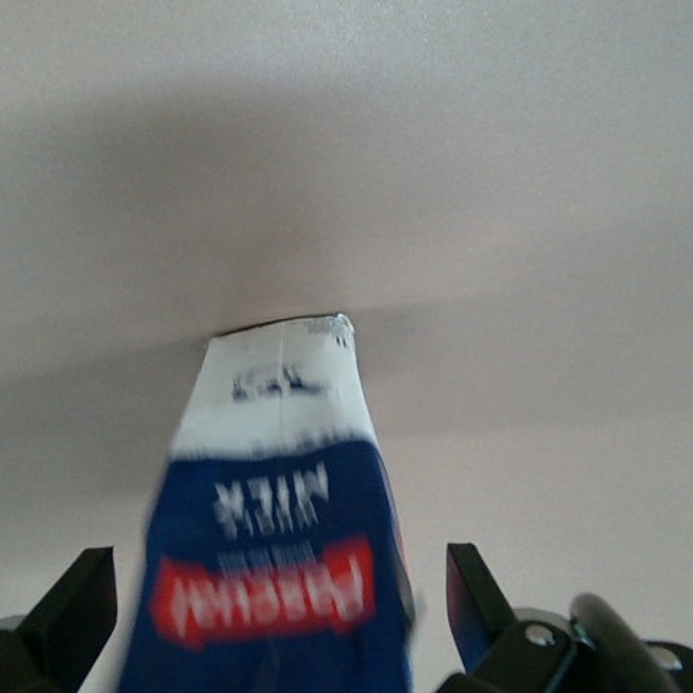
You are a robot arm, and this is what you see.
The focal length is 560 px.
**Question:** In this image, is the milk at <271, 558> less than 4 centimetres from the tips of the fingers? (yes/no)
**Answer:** yes

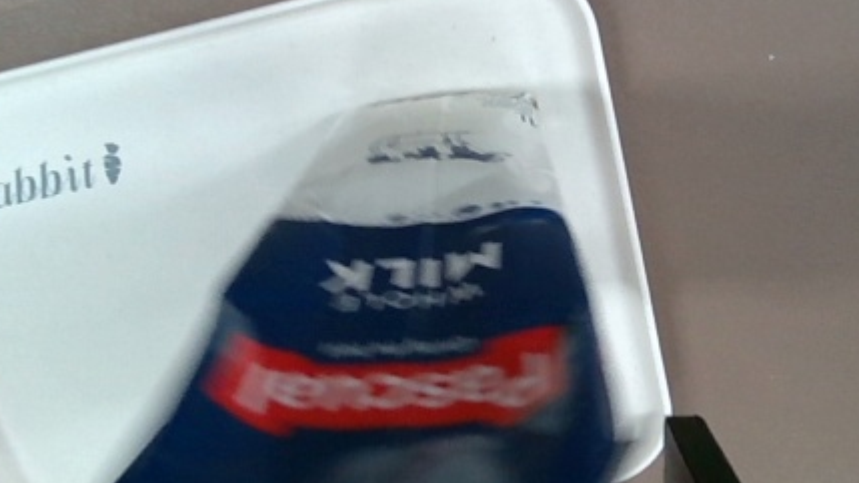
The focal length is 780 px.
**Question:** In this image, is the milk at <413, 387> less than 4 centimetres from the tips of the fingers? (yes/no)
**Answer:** yes

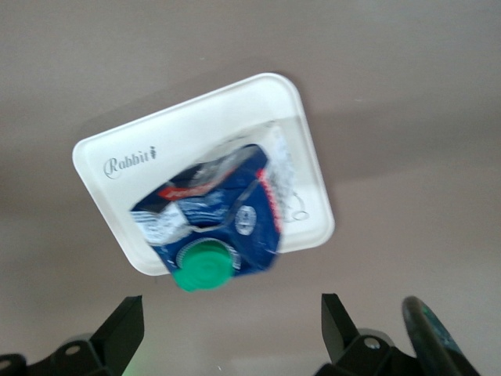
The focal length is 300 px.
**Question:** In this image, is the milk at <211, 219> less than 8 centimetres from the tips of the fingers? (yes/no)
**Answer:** yes

